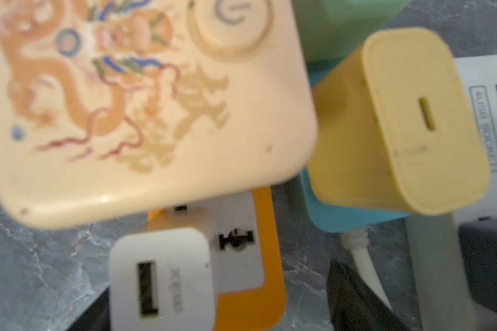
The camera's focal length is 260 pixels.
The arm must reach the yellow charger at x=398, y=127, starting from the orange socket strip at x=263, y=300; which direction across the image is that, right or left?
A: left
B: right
B
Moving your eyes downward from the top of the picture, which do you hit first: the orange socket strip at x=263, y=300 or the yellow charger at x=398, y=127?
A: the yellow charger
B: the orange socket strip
A
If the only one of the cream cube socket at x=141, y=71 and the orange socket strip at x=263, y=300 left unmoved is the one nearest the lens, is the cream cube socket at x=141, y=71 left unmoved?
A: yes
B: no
A
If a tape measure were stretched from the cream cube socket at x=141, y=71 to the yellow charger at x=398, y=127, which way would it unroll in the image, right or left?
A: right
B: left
A
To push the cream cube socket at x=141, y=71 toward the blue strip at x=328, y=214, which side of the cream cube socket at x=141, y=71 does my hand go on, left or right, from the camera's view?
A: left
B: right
A
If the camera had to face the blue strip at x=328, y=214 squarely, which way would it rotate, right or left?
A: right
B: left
A
